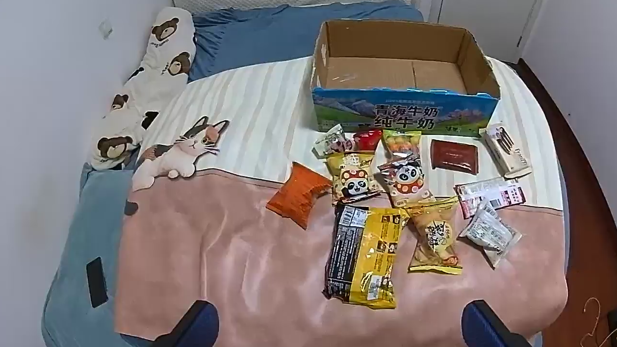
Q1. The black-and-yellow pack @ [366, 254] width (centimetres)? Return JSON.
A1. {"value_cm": 9.1}

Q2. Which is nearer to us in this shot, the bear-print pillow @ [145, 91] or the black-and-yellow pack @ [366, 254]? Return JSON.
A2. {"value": "black-and-yellow pack"}

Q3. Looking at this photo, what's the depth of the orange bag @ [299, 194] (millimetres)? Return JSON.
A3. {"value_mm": 445}

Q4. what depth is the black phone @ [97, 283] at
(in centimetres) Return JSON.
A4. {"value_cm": 67.2}

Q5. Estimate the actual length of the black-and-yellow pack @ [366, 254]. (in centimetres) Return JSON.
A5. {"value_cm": 14.3}

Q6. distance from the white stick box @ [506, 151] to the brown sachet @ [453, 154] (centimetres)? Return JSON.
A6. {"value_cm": 9.9}

